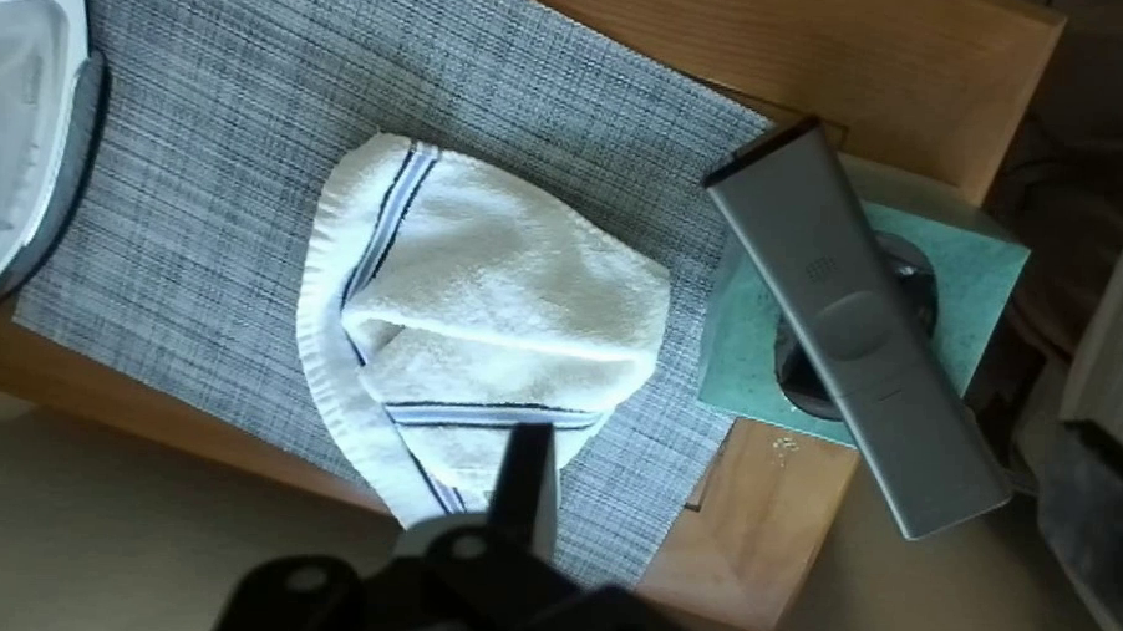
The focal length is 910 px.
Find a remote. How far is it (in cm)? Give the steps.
Pixel: (864, 321)
Edges: (807, 360), (911, 307)
Size in the image = sqrt((911 - 807)^2 + (360 - 307)^2) = 117 px
Real size ≈ 5.0 cm
Depth = focal length * real size / size in the image = 910 * 5.0 / 117 = 38.9 cm
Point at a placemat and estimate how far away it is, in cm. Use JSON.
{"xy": [240, 47], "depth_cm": 51.8}
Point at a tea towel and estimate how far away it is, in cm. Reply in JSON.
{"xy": [501, 311], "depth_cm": 53.7}
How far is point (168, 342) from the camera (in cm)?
60.0
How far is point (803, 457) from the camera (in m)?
0.61
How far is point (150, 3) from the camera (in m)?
0.52
